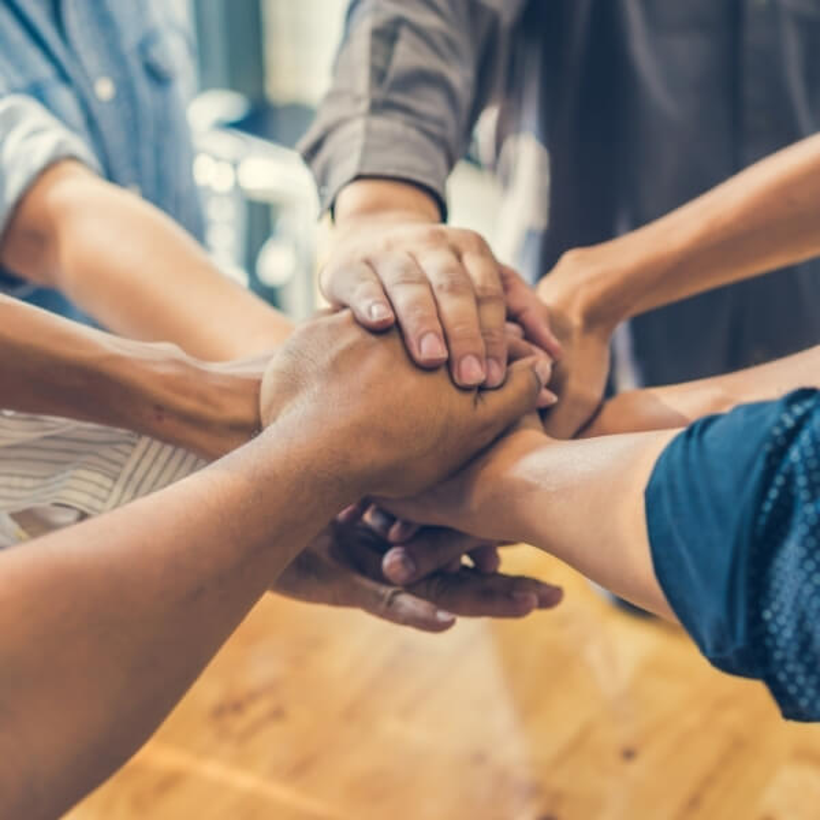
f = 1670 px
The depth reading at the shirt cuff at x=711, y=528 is 78.1 cm.
